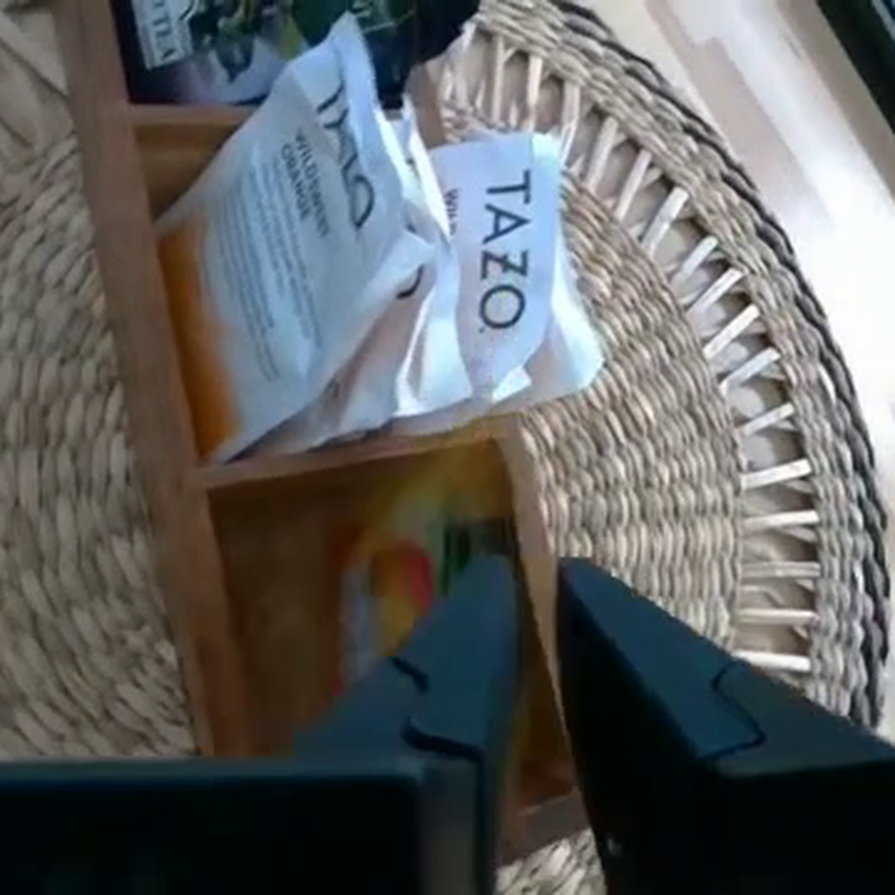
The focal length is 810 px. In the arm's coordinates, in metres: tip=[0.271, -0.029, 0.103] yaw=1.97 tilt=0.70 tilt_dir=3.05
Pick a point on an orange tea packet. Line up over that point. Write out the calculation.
Orange tea packet: pixel (391, 585)
Where the gripper would land: (403, 608)
Error right in the image ≈ -0.003 m
Error up in the image ≈ 0.005 m
Image right, in the arm's axes = (cos(yaw), sin(yaw)) = (cos(1.97), sin(1.97)) = (-0.389, 0.921)
Image up, in the arm's axes = (-sin(yaw), cos(yaw)) = (-0.921, -0.389)
Move = error right × image right + error up × image up = -0.003 × (-0.389, 0.921) + 0.005 × (-0.921, -0.389) = (-0.003, -0.005) m
New position = tip + move = (0.271, -0.029) + (-0.003, -0.005) = (0.268, -0.034) m
Distance to move = √((-0.003)² + (-0.005)²) = 0.006 m
Lined up before moving (within 0.02 m)? 0.006 < 0.02, so yes
